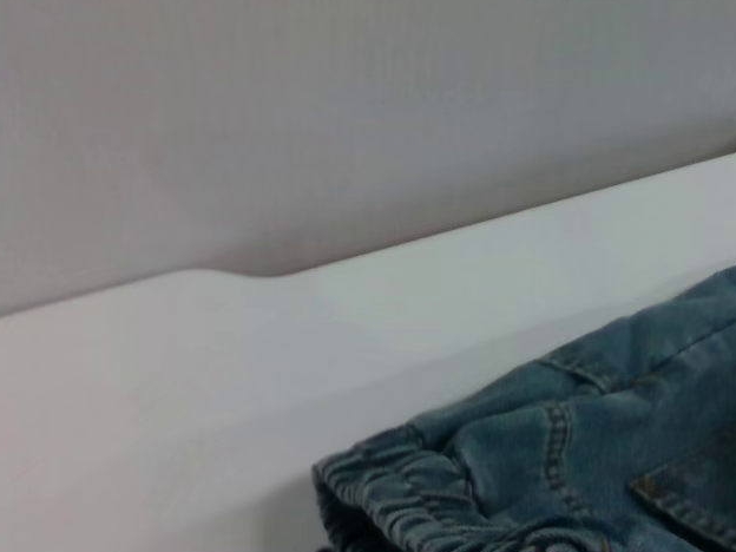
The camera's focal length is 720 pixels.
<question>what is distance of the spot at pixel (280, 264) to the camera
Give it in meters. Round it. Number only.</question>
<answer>0.43</answer>
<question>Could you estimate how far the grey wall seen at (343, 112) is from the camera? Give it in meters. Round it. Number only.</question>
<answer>0.36</answer>
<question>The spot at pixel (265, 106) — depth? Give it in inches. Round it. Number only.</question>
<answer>14</answer>
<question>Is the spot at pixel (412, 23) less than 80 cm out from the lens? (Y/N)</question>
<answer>Y.</answer>
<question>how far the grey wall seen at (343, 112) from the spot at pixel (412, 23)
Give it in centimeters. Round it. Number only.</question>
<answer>5</answer>
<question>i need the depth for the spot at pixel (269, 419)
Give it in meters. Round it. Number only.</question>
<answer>0.35</answer>
